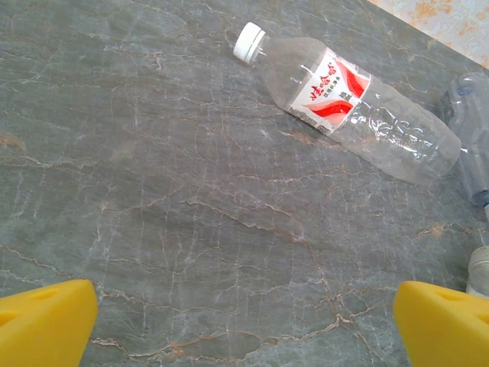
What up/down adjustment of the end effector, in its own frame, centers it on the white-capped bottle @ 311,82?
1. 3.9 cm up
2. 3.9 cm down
1.
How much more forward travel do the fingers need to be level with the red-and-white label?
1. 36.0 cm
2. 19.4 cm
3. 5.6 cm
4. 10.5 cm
2.
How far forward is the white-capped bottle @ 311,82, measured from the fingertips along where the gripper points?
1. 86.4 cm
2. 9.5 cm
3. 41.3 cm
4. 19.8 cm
4.
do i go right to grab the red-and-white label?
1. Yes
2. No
1.
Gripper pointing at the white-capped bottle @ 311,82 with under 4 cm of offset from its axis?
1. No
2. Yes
1.
